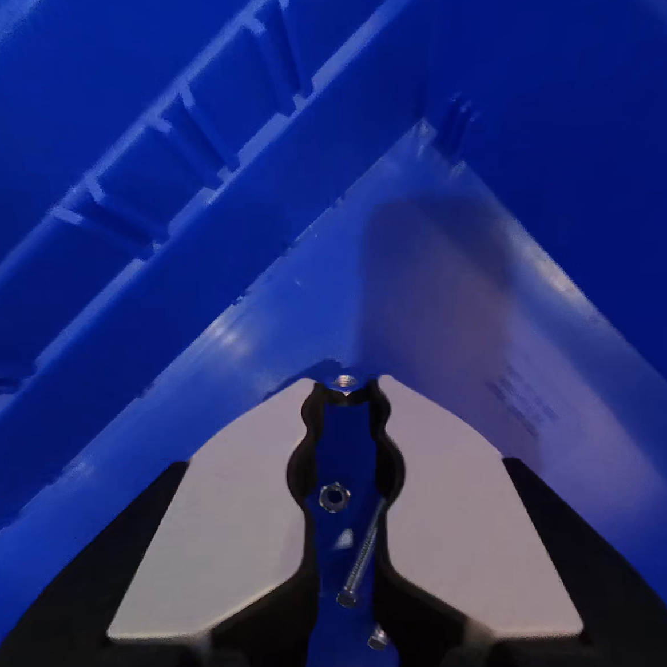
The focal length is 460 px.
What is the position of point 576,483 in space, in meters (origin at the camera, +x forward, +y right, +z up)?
(0.143, 0.081, -0.051)

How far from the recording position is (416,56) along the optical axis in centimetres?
13.2

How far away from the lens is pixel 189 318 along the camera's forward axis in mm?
148

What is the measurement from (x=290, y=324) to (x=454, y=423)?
0.07m

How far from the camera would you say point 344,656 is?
146 millimetres

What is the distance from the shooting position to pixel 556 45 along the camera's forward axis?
103 mm

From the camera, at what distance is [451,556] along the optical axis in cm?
6.9

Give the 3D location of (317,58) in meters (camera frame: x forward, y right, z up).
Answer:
(0.110, -0.003, 0.056)

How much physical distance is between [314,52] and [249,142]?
0.02 m

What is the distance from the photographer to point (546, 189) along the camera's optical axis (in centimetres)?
13.4

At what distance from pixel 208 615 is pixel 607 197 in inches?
4.92

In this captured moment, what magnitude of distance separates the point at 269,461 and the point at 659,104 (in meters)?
0.10

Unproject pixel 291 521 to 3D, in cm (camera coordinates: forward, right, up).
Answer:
(7.7, -0.7, -3.4)

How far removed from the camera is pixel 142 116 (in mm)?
89

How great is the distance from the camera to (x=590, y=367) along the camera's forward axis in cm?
14.7

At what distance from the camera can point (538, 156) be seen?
128 millimetres
